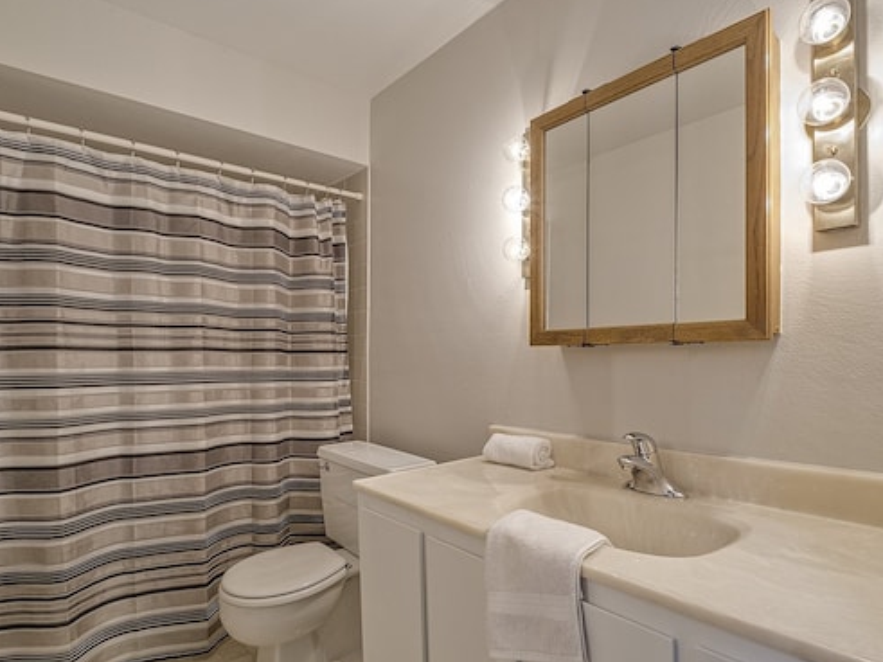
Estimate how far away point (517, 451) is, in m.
1.434
